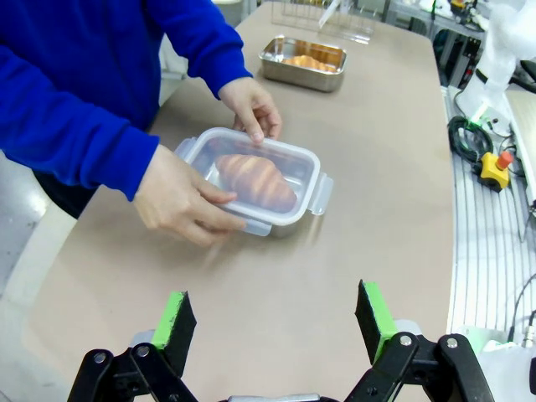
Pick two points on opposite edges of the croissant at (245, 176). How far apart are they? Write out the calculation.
Real size: about 12.7 cm
Endpoints: (217, 168), (294, 192)
Size in the image = sqrt((294 - 217)^2 + (192 - 168)^2) = 81 px
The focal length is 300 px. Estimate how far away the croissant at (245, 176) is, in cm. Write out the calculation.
Distance from the camera = focal length * real size / size in the image = 300 * 12.7 / 81 = 47.0 cm
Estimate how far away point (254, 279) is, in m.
0.399
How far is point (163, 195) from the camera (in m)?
0.331
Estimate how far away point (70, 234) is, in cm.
42.6
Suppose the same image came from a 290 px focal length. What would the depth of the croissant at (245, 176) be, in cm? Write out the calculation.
Distance from the camera = focal length * real size / size in the image = 290 * 12.7 / 81 = 45.5 cm
